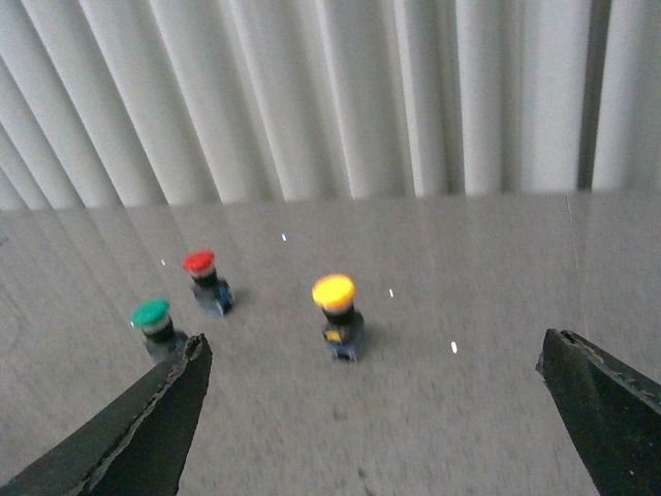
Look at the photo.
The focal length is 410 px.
From the lens, the surface at (376, 282) is about 489 millimetres away.
Subtracting the depth of the surface at (64, 355) from that of the surface at (229, 87) gives 231 millimetres.
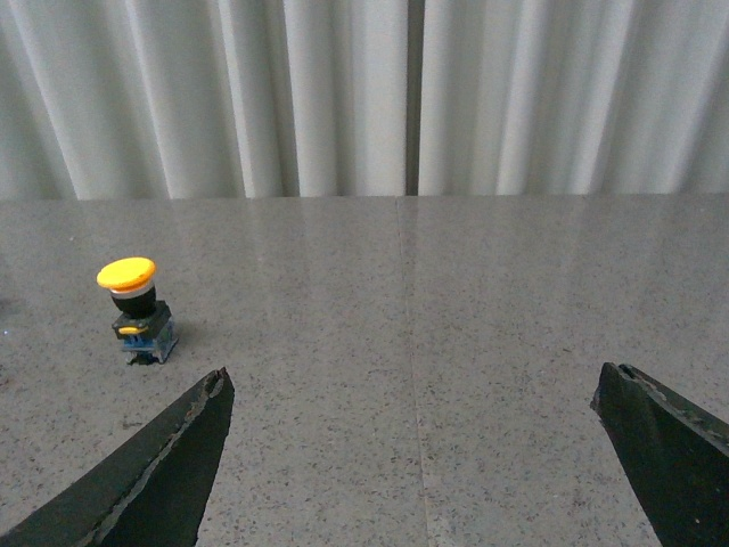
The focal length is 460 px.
From the lens, the surface at (452, 275) is about 459 millimetres away.
